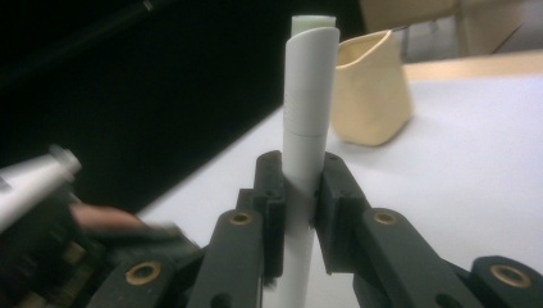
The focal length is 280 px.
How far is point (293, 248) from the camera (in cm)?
9.0
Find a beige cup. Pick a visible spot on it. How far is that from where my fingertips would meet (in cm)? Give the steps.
Where the fingertips would meet: pixel (293, 170), depth ≈ 11.2 cm
Beige cup: pixel (372, 111), depth ≈ 30.5 cm
Forward = object depth − fingertip depth = 30.5 − 11.2 = 19.3 cm
Right of the fingertips ≈ 10.2 cm
Down from the fingertips ≈ -5.4 cm
Total distance = √(forward² + right² + down²) = √(19.3² + 10.2² + (-5.4)²) = 22.5 cm
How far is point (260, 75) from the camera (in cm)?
76.5
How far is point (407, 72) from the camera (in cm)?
50.3
